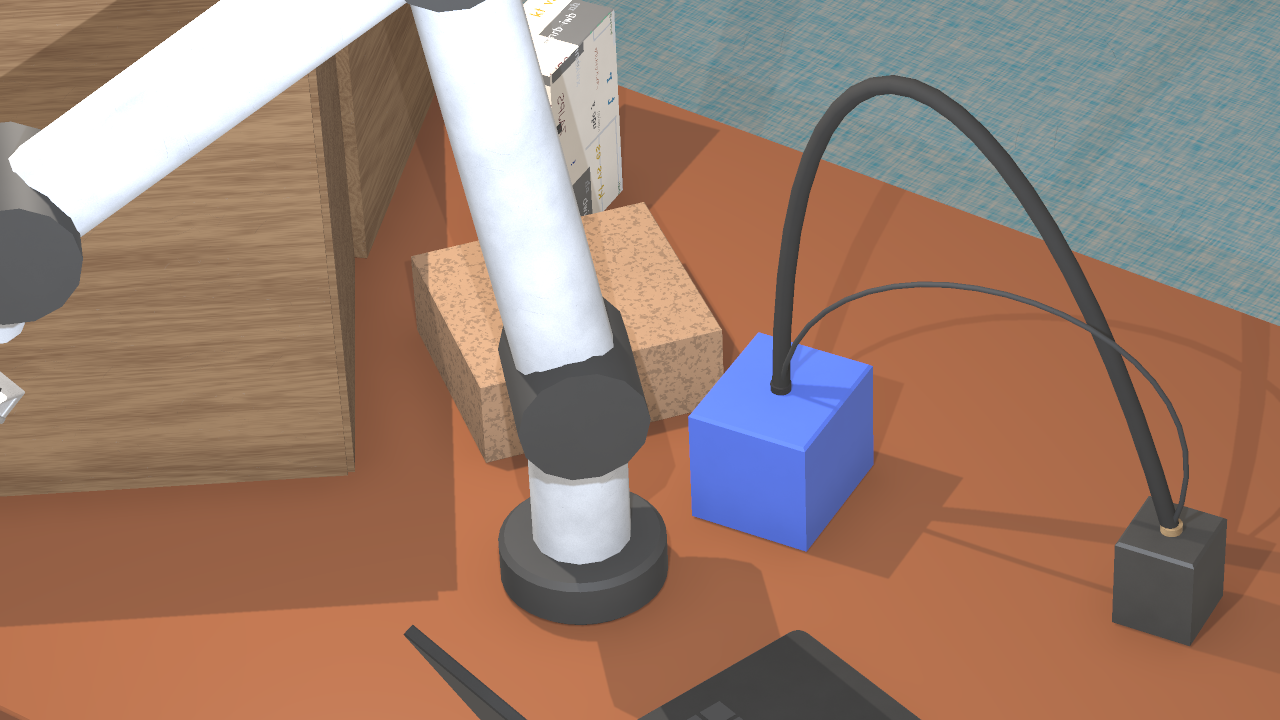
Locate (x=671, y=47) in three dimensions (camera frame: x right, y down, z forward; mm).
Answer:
(33, -325, 4621)

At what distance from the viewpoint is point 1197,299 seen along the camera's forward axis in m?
3.077

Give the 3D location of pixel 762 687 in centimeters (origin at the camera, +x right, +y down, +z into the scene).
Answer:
(7.6, 20.3, 275.9)

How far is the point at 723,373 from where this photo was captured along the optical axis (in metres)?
2.987

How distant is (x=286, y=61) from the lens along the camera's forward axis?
2546 millimetres

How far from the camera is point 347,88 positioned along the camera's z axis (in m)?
3.058

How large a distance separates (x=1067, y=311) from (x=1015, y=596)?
304 mm

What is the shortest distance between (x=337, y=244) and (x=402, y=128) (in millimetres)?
322

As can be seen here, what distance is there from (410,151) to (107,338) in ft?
1.413

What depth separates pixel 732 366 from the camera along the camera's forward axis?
2895 millimetres

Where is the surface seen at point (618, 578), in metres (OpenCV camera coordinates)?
(-0.014, 0.138, 2.813)

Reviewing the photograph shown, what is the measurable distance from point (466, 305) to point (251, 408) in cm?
17.2

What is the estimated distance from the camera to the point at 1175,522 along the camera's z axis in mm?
2771

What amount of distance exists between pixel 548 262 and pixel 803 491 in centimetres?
27.3

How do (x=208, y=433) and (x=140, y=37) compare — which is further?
(x=208, y=433)

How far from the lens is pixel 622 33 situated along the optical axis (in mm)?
4645

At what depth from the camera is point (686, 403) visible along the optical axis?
9.813 ft

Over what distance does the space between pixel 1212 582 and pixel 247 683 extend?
611mm

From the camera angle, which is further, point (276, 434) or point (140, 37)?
point (276, 434)

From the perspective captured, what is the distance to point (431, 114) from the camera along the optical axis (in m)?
3.290
